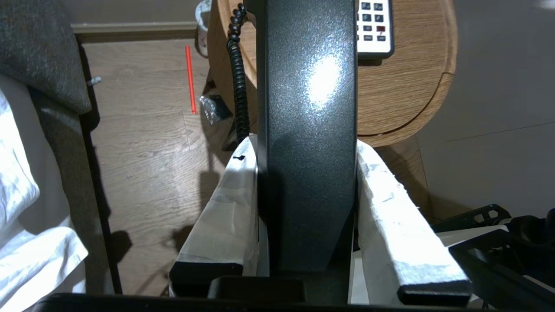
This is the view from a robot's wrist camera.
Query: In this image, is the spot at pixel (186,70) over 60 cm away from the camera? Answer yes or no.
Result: yes
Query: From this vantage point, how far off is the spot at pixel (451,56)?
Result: 47.5 cm, roughly.
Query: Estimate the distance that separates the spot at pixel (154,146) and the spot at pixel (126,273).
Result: Somewhere around 37.6 cm.
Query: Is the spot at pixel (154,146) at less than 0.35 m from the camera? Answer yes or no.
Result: no
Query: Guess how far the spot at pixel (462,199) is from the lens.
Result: Its depth is about 101.5 cm.
